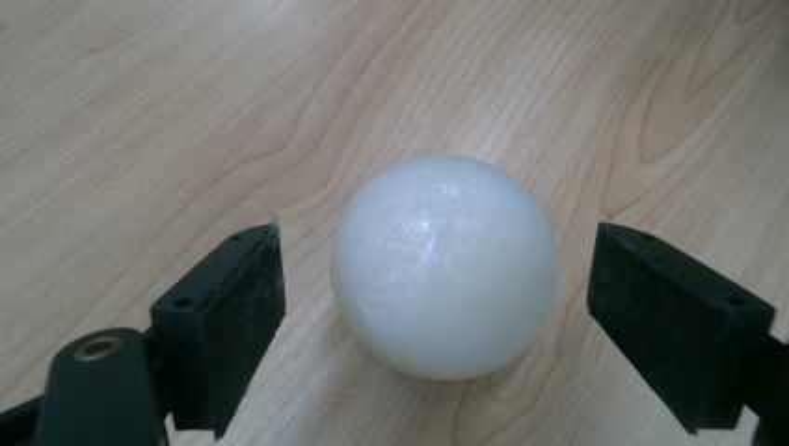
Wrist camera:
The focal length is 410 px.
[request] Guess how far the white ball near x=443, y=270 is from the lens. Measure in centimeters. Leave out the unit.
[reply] 10.5
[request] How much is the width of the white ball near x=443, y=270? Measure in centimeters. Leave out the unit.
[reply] 6.3
